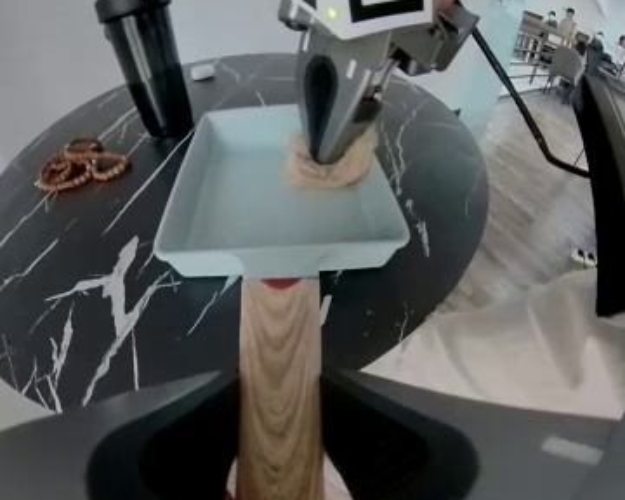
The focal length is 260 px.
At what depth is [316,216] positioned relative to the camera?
212mm

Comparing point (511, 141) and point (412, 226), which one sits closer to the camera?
point (412, 226)

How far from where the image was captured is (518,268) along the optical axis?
40.91 inches

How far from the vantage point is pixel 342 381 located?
8.7 centimetres

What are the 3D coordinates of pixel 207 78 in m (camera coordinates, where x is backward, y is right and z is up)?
(-0.444, -0.206, 0.350)

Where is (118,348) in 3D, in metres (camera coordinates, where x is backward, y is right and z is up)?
(-0.140, -0.126, -0.067)

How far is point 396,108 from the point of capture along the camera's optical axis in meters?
0.349

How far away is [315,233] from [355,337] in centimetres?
8.3

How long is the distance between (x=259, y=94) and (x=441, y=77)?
1399 mm

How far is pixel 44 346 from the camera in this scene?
0.130 m

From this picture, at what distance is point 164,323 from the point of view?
154 millimetres

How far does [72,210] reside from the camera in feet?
0.704

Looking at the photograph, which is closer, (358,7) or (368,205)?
(358,7)

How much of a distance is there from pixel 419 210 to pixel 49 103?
103.2cm

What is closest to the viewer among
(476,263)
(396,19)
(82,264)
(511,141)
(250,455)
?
(250,455)

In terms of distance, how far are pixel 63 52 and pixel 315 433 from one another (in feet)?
3.351

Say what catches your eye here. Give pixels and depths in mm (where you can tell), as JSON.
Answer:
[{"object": "wooden handle", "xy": [278, 391]}, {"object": "pan", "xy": [243, 191], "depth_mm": 228}]

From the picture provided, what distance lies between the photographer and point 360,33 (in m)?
0.112
